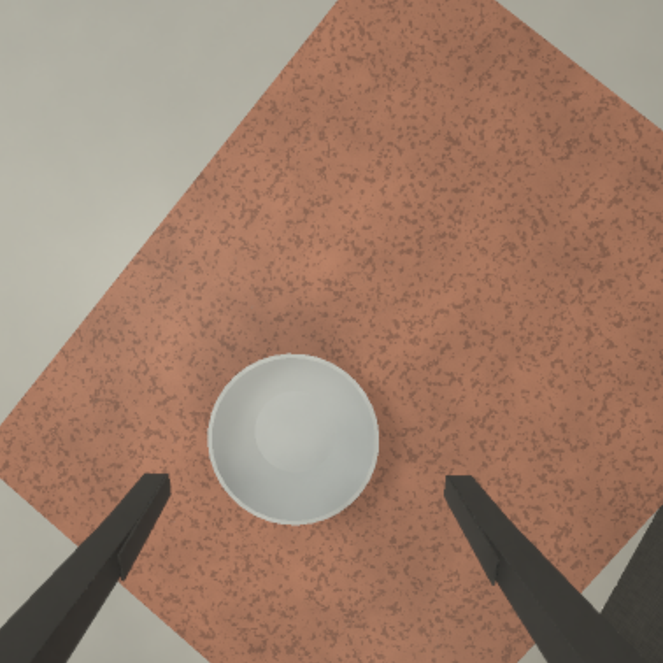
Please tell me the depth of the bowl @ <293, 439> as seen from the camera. 31.1 centimeters
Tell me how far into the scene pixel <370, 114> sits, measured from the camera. 34.0 centimeters
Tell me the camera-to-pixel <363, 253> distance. 33.0 centimeters
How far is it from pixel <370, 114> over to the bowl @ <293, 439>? 26.6 centimeters
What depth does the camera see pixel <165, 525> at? 30.5 centimeters
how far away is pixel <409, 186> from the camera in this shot 33.6 centimeters
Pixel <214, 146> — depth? 33.5 centimeters
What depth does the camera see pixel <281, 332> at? 32.2 centimeters
